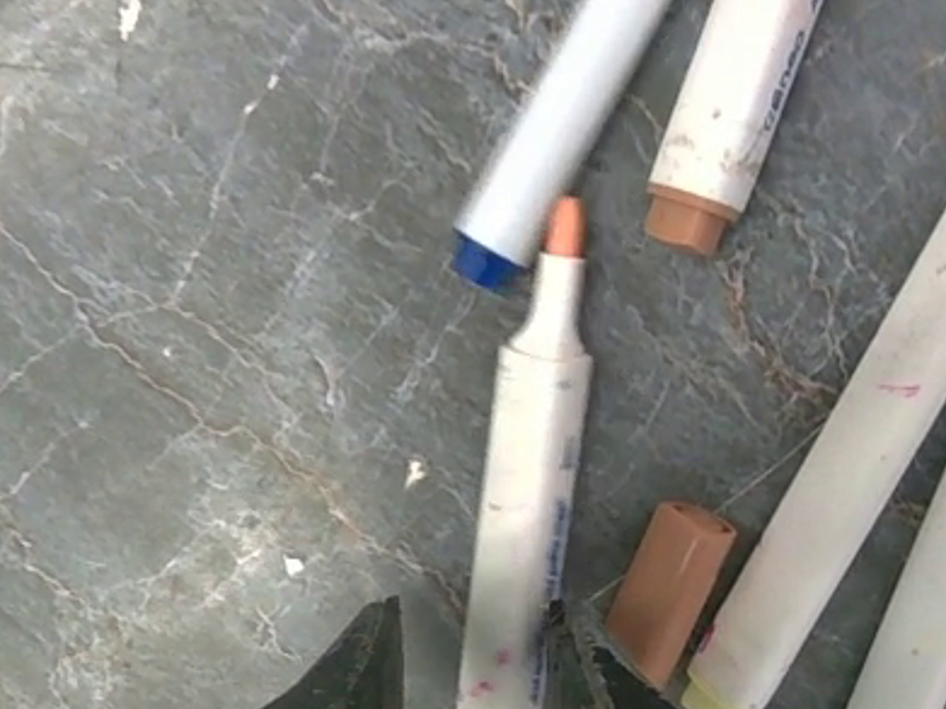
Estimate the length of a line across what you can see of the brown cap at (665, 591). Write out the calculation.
True size ≈ 1.2 cm
Opposite edges: (628, 574), (703, 608)
Size in pixels = sqrt((703 - 628)^2 + (608 - 574)^2) = 82 px
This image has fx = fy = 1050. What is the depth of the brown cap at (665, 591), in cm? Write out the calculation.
Distance from the camera = focal length * true size / size in pixels = 1050 * 1.2 / 82 = 15.4 cm
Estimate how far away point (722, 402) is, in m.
0.151
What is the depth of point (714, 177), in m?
0.131
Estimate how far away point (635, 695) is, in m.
0.106
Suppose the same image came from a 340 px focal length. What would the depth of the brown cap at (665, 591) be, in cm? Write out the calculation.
Distance from the camera = focal length * true size / size in pixels = 340 * 1.2 / 82 = 5.0 cm
